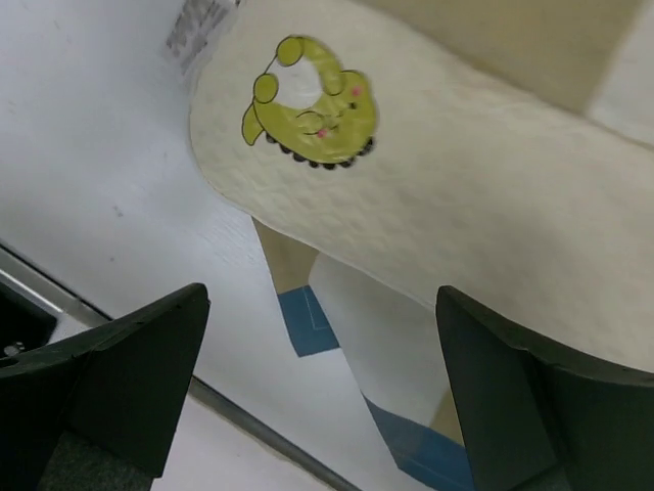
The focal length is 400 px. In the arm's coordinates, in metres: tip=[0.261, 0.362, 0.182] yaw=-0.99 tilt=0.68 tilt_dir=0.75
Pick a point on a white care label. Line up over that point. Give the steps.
White care label: at (202, 19)
Going straight down, the gripper lands at: (356, 228)
Offset right in the picture ≈ -0.104 m
Offset up in the picture ≈ 0.142 m
Picture right, in the arm's axes = (cos(yaw), sin(yaw)) = (cos(-0.99), sin(-0.99)) = (0.549, -0.836)
Picture up, in the arm's axes = (-sin(yaw), cos(yaw)) = (0.836, 0.549)
Move = offset right × picture right + offset up × picture up = -0.104 × (0.549, -0.836) + 0.142 × (0.836, 0.549) = (0.062, 0.165) m
Goal = tip + move = (0.261, 0.362) + (0.062, 0.165) = (0.323, 0.527) m
Length of the move = √(0.062² + 0.165²) = 0.176 m
Lined up before moving (within 0.02 m)? 0.176 ≥ 0.02, so no
